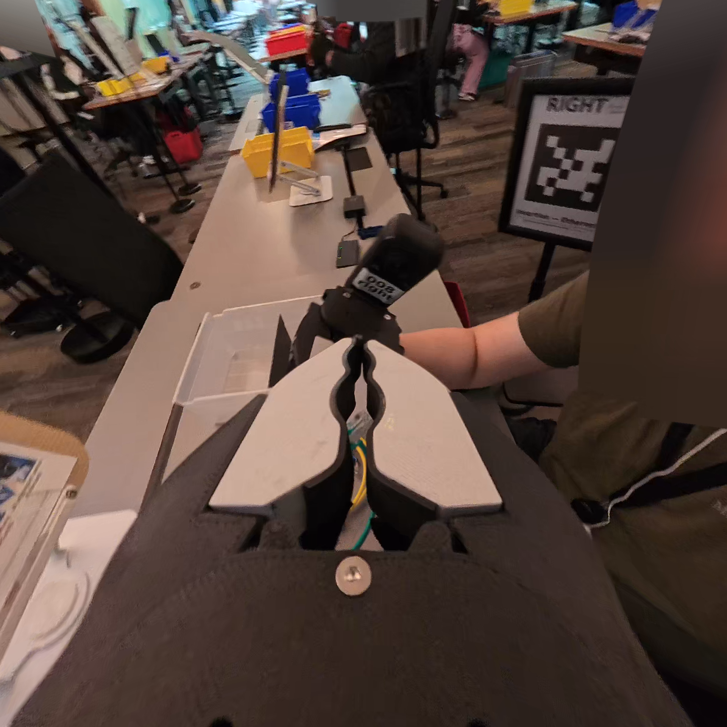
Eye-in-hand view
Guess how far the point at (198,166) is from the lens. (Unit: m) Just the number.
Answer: 3.651
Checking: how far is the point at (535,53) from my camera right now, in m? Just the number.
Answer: 3.228
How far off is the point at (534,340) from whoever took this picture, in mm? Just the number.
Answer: 423
